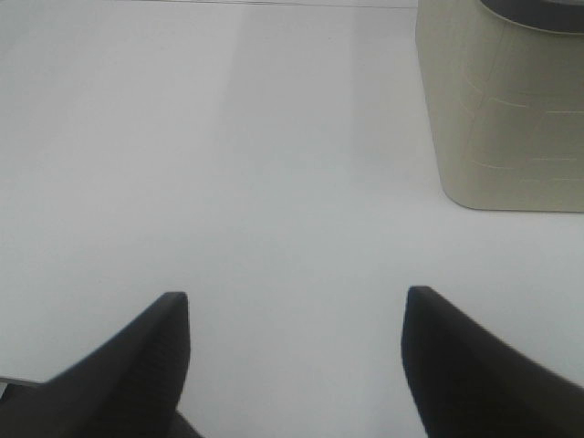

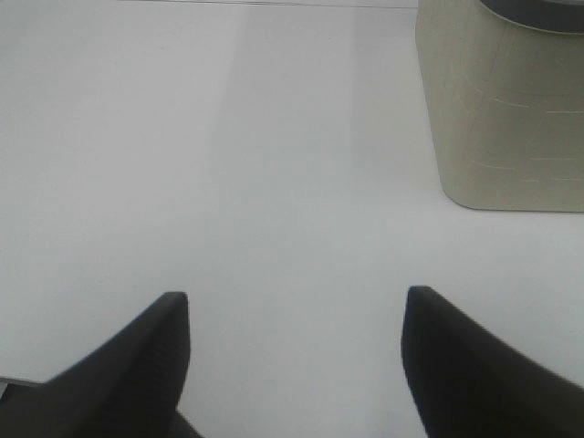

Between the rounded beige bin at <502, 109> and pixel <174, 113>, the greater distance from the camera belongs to pixel <174, 113>.
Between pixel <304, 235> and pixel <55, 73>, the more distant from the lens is pixel <55, 73>.
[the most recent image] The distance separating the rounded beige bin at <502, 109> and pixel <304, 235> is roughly 18.7 centimetres.
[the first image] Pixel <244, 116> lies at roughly 51.4 centimetres from the camera.
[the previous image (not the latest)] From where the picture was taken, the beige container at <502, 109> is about 32.6 centimetres away.
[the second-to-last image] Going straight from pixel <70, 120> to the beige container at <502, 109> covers 43.7 centimetres.
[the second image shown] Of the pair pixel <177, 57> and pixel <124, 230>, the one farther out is pixel <177, 57>.
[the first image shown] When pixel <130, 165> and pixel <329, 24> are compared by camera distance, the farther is pixel <329, 24>.
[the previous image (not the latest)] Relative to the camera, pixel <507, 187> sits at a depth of 38.6 centimetres.
